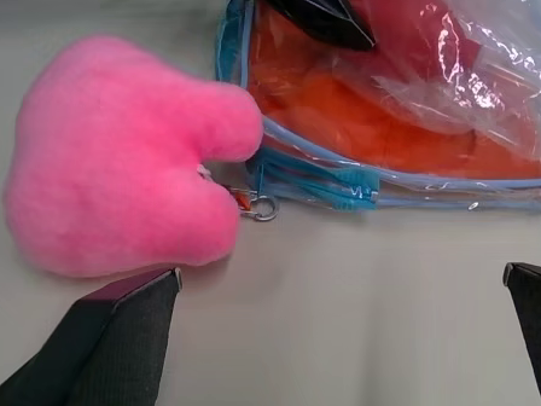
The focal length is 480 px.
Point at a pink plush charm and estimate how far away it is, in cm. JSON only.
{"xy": [110, 193], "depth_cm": 15.0}
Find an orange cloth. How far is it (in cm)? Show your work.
Pixel: (312, 99)
Opposite edges: (250, 58), (532, 178)
Span in pixels = sqrt((532 - 250)^2 + (178 - 58)^2) = 306 px
Actual span ≈ 14.7 cm
Distance = focal length * actual span / span in pixels = 480 * 14.7 / 306 = 23.1 cm
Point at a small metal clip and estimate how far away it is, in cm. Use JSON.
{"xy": [261, 208], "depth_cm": 21.4}
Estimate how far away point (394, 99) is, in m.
0.221
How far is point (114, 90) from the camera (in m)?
0.155
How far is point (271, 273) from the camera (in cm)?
19.7
